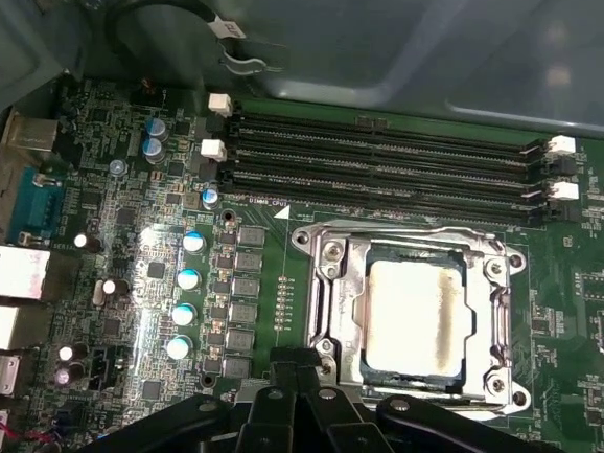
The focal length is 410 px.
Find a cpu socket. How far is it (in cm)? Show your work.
Pixel: (410, 317)
Opposite edges: (309, 313), (509, 326)
Apparent span = sqrt((509 - 309)**2 + (326 - 313)**2) = 200 px
True span ~ 8.4 cm
Distance = focal length * true span / apparent span = 410 * 8.4 / 200 = 17.2 cm
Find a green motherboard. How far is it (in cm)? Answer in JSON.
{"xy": [140, 211], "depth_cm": 17.8}
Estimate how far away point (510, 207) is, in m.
0.186
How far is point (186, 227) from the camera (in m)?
0.178
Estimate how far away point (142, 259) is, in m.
0.174
